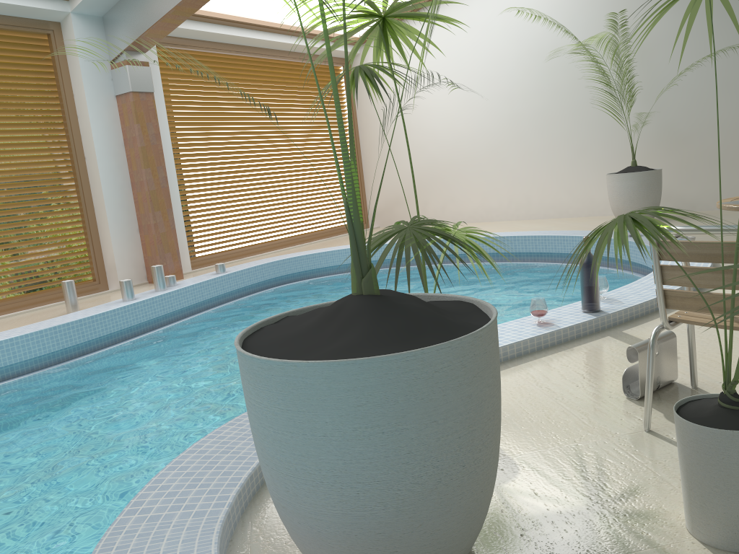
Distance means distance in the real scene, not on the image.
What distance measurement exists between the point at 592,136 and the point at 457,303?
8251mm

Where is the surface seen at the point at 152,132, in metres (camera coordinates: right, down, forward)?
(-2.50, -1.67, 7.37)

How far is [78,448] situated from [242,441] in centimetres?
152

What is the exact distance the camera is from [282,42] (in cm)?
956

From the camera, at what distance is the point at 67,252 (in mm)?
16085

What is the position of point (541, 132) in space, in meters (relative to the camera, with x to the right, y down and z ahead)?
(2.58, -2.17, 9.60)

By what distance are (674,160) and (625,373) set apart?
7063mm

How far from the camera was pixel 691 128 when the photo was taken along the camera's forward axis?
8463mm

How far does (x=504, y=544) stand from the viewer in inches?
67.4

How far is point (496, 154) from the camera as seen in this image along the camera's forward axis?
1008 cm

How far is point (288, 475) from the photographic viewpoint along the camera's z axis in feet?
4.71

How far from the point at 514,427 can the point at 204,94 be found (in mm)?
7806

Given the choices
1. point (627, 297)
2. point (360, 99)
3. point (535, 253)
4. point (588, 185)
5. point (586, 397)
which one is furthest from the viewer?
point (360, 99)

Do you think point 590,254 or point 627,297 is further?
point 627,297

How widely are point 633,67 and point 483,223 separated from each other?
3.06 m

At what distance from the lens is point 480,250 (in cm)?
277

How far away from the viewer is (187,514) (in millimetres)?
1898

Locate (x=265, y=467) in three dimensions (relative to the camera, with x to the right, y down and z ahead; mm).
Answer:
(-245, 450, 1515)

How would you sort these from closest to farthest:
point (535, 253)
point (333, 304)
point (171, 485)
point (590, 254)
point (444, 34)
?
point (333, 304) < point (171, 485) < point (590, 254) < point (535, 253) < point (444, 34)

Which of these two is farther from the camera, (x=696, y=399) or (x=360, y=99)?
(x=360, y=99)

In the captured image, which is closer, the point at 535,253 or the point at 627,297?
the point at 627,297

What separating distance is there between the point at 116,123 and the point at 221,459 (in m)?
6.10

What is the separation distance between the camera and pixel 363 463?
1.35 metres
